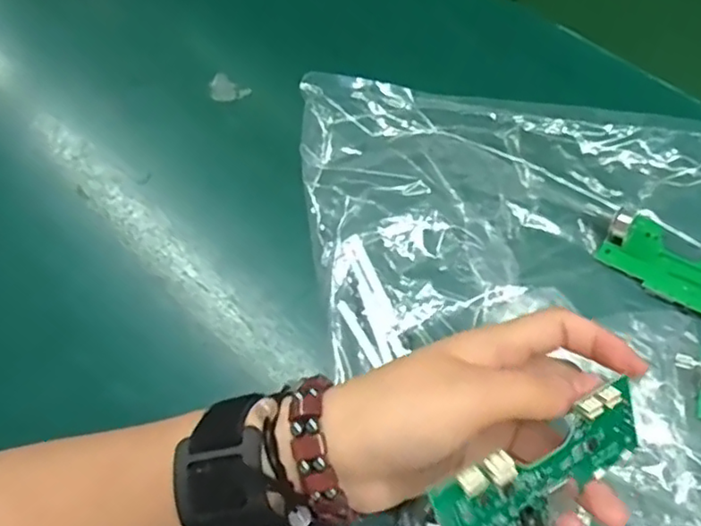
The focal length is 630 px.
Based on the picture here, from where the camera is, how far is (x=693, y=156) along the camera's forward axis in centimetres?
34.6

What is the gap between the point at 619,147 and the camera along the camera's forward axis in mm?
357

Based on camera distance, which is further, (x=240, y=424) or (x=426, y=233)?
(x=426, y=233)

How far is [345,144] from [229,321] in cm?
12.9

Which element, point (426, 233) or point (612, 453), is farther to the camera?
point (426, 233)

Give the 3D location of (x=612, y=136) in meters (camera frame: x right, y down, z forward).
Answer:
(0.153, -0.074, 0.357)

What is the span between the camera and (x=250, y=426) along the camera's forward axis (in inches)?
9.50

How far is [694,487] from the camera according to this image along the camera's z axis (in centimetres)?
27.3

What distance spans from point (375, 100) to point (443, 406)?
0.747ft

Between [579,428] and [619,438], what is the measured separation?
2.2cm

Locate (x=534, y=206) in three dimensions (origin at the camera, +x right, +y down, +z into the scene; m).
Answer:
(0.108, -0.033, 0.362)

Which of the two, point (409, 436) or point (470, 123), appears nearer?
point (409, 436)

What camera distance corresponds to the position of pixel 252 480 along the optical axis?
23.0 cm

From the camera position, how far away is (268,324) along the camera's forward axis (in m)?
0.35

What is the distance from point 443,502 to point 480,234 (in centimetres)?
17.3

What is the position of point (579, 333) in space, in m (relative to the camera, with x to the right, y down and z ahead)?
(0.094, 0.029, 0.252)

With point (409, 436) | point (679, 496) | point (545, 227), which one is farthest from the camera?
point (545, 227)

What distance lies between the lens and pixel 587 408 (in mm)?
219

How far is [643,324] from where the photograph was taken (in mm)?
320

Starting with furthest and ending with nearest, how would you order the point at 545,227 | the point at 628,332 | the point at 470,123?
the point at 470,123 → the point at 545,227 → the point at 628,332

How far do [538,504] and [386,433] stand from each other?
6.2 centimetres

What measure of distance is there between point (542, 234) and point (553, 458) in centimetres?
15.9

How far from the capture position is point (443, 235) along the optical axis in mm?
342
